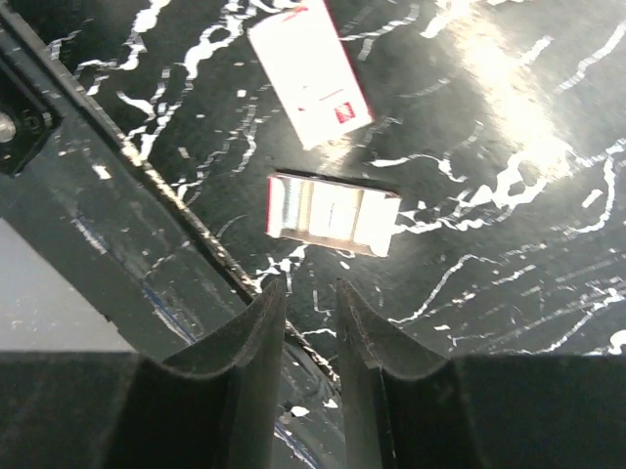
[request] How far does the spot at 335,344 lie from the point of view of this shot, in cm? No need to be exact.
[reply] Maybe 28 centimeters.
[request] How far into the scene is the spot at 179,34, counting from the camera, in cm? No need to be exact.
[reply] About 21 centimeters from the camera.
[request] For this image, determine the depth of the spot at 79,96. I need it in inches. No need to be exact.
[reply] Around 10 inches.
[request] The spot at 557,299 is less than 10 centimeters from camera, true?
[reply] no
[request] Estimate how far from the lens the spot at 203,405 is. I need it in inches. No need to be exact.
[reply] Its depth is about 2 inches.
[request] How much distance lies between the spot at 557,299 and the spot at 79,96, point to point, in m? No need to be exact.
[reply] The distance is about 0.32 meters.
